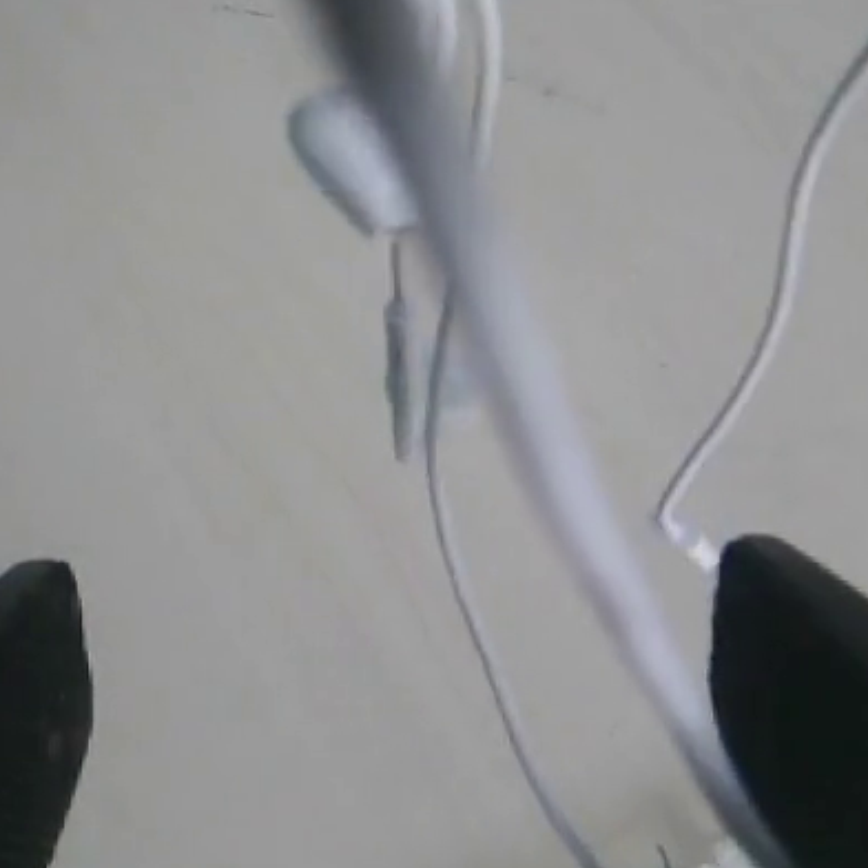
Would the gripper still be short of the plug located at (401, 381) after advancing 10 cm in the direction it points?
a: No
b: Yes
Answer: b
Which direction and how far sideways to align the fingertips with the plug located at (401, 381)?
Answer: Right by 1.0 cm
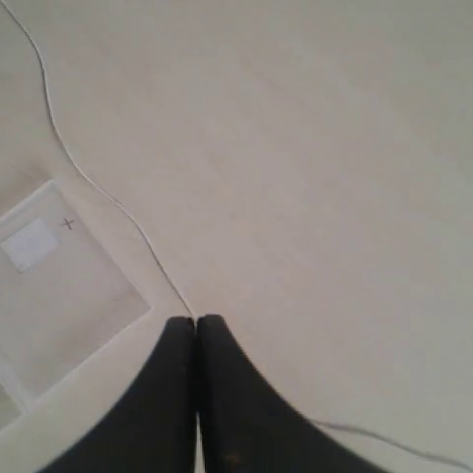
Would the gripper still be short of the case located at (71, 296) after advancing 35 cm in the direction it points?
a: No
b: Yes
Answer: a
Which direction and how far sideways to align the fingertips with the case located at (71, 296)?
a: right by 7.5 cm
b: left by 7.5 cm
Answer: b
